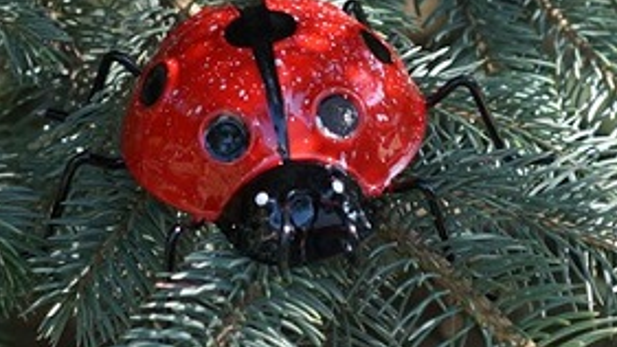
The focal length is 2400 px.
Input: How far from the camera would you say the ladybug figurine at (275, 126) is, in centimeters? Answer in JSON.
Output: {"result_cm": 65.5}
